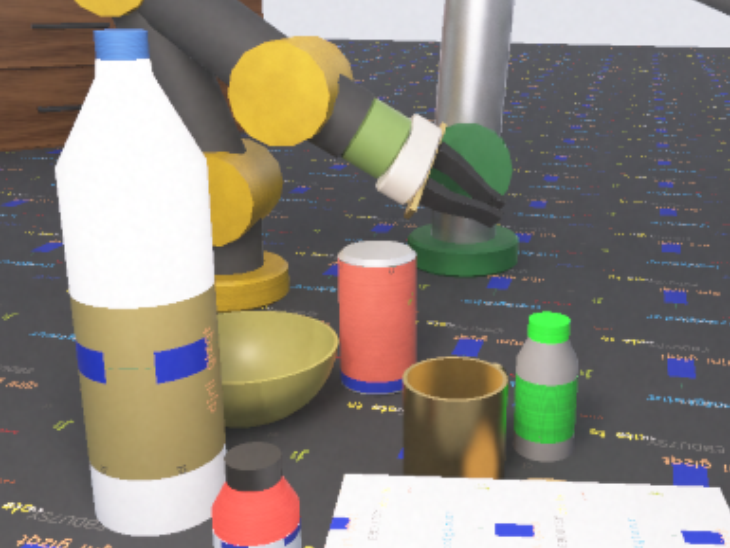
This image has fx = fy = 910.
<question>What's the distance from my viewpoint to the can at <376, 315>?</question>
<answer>75 cm</answer>
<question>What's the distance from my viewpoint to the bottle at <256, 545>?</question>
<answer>48 cm</answer>
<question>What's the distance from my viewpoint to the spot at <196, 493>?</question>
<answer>60 cm</answer>
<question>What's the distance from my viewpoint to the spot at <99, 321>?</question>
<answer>55 cm</answer>
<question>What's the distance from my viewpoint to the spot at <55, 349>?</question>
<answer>89 cm</answer>
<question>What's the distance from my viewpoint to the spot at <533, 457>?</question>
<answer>67 cm</answer>
